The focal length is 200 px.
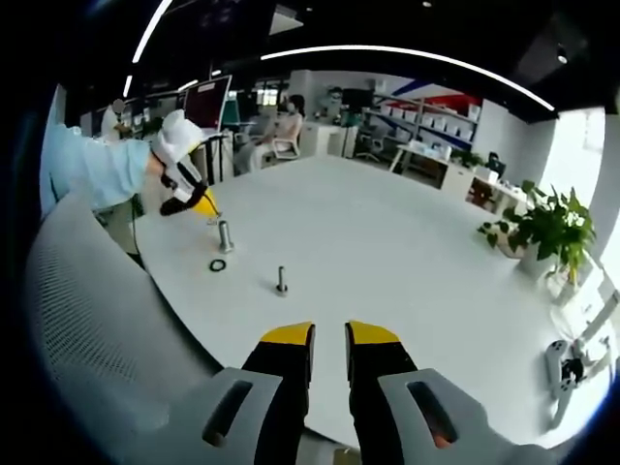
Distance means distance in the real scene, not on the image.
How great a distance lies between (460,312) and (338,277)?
0.269 meters

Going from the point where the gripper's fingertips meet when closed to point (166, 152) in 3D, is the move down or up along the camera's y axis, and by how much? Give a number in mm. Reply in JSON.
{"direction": "up", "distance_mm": 176}

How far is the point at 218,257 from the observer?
381mm

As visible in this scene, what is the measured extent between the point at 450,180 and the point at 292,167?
2.424 metres

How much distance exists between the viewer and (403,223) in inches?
24.01

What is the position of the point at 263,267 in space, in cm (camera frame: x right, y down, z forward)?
(-11.5, 7.0, 37.8)

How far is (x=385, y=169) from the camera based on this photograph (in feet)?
13.628

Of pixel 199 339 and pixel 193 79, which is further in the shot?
pixel 193 79

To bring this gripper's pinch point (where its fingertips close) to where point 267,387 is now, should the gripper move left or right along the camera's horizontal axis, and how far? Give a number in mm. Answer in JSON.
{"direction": "left", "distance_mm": 30}

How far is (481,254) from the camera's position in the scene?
0.521 m

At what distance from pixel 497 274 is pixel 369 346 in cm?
61.7

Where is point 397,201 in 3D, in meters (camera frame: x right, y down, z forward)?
(0.287, -0.115, 0.756)

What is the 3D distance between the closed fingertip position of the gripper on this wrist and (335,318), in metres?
0.196

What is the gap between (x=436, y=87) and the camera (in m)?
3.776

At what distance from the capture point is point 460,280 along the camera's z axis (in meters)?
0.409

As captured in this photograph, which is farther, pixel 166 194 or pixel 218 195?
pixel 166 194

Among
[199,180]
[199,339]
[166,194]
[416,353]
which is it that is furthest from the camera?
[166,194]

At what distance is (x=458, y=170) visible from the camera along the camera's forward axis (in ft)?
7.464

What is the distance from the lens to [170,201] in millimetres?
489

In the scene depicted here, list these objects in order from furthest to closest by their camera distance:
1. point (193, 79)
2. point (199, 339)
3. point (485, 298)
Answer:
1. point (193, 79)
2. point (485, 298)
3. point (199, 339)

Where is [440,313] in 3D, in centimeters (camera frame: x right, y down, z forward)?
(22.3, 15.7, 32.5)

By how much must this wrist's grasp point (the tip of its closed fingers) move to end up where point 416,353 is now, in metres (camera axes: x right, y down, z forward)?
(0.133, 0.135, 0.129)

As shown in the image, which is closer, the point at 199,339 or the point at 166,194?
the point at 199,339

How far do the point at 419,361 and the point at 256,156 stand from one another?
2.400 meters

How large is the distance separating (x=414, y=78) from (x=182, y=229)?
611.5 centimetres

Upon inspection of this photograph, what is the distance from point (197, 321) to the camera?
0.252 metres

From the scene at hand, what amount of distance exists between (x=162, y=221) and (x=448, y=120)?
18.376 ft
